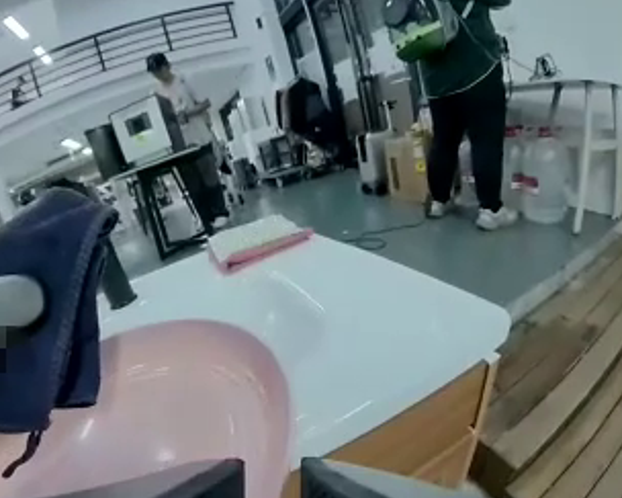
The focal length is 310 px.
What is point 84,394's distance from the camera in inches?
4.86

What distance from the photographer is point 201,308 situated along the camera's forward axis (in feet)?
1.121

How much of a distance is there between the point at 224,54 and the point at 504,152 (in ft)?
15.664

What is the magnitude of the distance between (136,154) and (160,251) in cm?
77.7

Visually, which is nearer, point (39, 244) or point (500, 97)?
point (39, 244)

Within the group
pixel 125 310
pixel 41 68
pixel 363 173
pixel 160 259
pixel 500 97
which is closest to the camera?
pixel 125 310

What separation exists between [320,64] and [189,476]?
4955mm

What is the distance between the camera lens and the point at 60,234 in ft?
0.423

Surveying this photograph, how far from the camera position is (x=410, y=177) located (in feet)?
7.684

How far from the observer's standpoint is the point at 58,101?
12.567ft

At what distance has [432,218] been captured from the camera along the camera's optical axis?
6.590ft

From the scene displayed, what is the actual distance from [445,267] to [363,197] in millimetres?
1491

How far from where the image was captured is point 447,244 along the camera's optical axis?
1622 millimetres

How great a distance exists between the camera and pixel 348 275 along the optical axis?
1.109ft

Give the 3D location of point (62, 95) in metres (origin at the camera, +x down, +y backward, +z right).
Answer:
(-2.600, -3.836, -3.716)

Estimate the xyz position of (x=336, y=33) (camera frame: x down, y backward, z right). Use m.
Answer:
(-2.806, -3.816, 0.390)

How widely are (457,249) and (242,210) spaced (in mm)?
2500

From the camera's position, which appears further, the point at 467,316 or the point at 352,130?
the point at 352,130

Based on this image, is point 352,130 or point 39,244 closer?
point 39,244

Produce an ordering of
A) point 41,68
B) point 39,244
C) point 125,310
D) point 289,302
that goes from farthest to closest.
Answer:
1. point 41,68
2. point 125,310
3. point 289,302
4. point 39,244

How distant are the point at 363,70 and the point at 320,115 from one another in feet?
2.805

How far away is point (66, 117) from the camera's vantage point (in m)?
3.942

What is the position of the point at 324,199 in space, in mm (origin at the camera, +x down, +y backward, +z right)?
(-475, -3049, 132)
